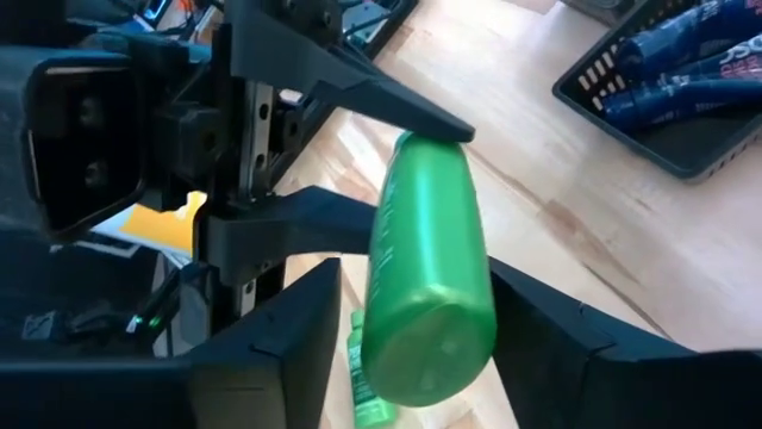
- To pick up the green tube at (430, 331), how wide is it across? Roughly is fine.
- 27 mm
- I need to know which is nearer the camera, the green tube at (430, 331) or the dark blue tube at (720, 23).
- the green tube
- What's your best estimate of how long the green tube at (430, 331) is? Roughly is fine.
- 74 mm
